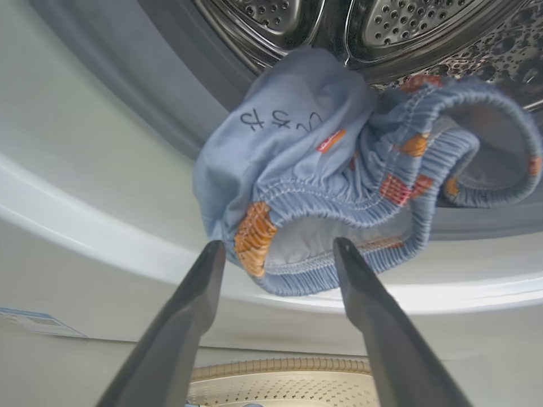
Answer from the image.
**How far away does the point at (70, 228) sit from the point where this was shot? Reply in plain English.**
About 13.6cm from the camera.

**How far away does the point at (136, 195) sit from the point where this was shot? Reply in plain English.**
About 13.4cm from the camera.

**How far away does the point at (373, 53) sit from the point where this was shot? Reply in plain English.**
About 34.9cm from the camera.

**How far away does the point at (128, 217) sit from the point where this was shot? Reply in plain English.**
About 14.7cm from the camera.

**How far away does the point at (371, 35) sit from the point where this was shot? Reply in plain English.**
About 33.3cm from the camera.

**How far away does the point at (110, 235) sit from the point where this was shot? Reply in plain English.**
About 14.9cm from the camera.

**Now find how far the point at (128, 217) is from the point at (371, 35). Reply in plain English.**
I get 35.0cm.

